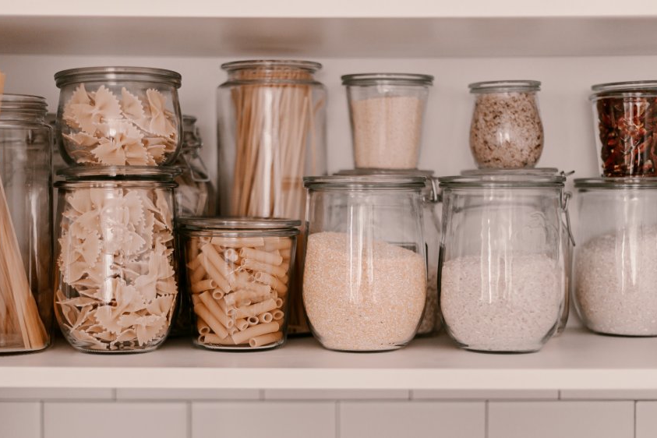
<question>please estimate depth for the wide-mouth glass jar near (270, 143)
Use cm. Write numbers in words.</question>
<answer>one hundred ten centimetres</answer>
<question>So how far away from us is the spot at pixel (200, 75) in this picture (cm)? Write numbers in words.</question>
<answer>one hundred nineteen centimetres</answer>
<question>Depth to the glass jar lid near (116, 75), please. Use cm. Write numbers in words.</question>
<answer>one hundred three centimetres</answer>
